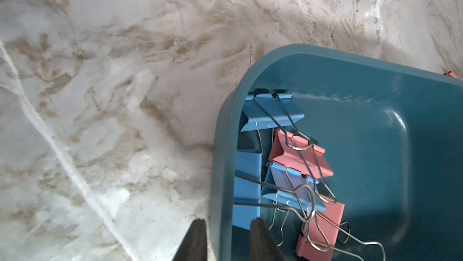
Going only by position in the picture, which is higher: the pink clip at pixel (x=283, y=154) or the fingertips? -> The pink clip at pixel (x=283, y=154).
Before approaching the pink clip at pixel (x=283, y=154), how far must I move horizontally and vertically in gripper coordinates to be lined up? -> Right 4.1 centimetres, down 2.1 centimetres.
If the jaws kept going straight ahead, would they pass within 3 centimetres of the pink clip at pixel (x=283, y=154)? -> Nope.
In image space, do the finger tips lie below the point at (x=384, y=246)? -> Nope.
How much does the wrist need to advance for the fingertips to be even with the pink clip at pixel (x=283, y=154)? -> About 7.2 centimetres.
